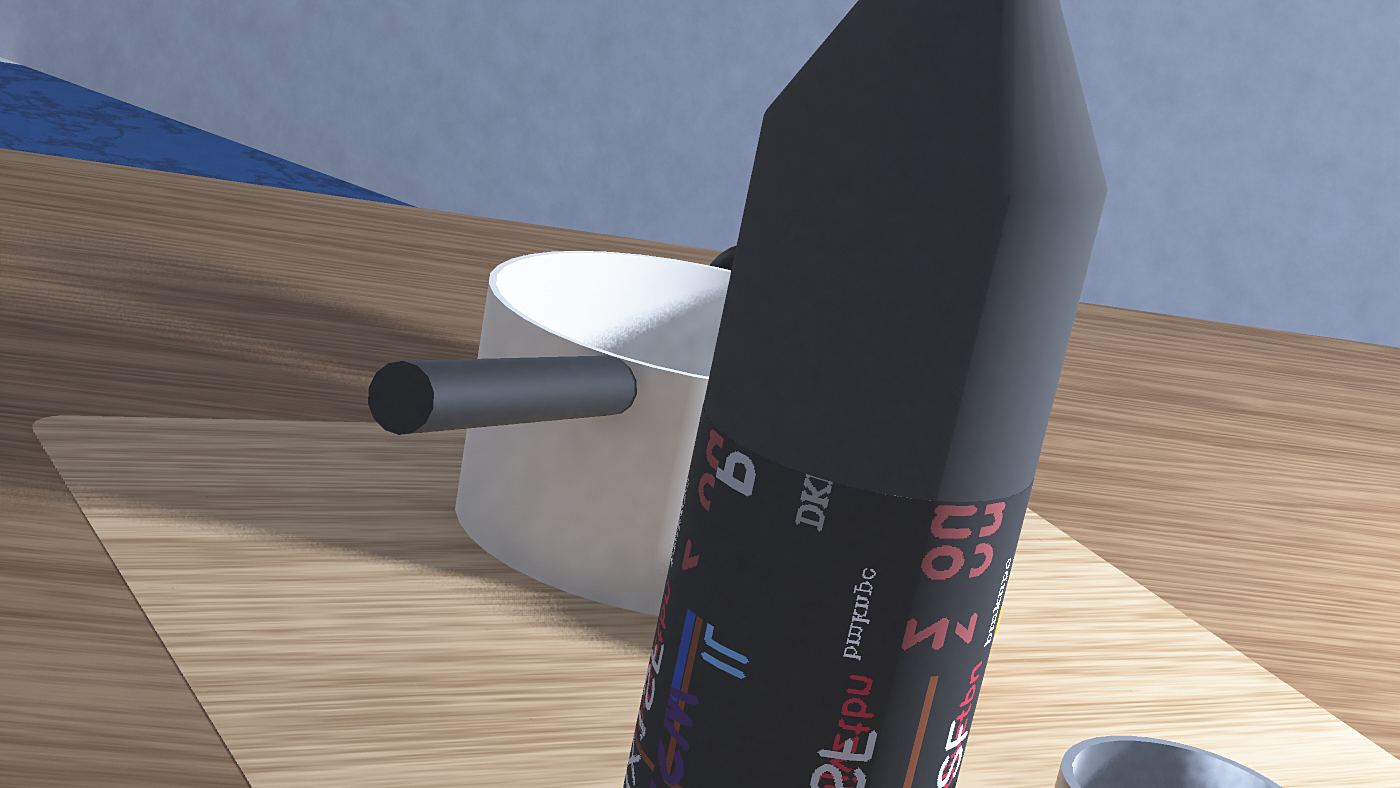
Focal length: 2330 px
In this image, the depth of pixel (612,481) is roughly 86 centimeters.
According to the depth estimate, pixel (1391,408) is 140 centimeters from the camera.
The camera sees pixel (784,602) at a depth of 58 centimeters.
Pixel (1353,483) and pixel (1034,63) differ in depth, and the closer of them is pixel (1034,63).
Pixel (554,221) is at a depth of 440 centimeters.
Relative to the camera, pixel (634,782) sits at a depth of 62 centimeters.
